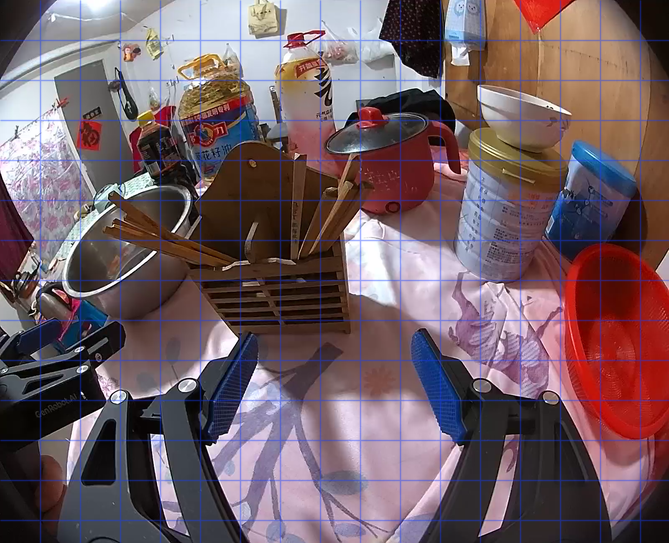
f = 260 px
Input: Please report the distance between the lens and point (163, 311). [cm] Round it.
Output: The distance between the camera and point (163, 311) comes out to 33 cm.
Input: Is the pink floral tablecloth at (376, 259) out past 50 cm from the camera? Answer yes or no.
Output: no
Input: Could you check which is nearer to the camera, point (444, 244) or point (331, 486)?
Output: In the depth comparison of point (444, 244) and point (331, 486), the closer one is point (331, 486).
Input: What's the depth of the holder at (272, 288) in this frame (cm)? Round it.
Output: Measured from the camera, the holder at (272, 288) is 22 cm away.
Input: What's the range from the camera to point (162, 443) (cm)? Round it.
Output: Point (162, 443) has a depth from the camera of 19 cm.
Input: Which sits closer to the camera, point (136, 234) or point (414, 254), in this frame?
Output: Measured from the camera, the closer of point (136, 234) and point (414, 254) is point (136, 234).
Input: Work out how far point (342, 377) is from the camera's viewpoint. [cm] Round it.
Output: The image puts point (342, 377) at a depth of 25 cm.
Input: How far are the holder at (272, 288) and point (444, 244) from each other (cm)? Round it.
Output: Between the holder at (272, 288) and point (444, 244), the distance is 26 cm.
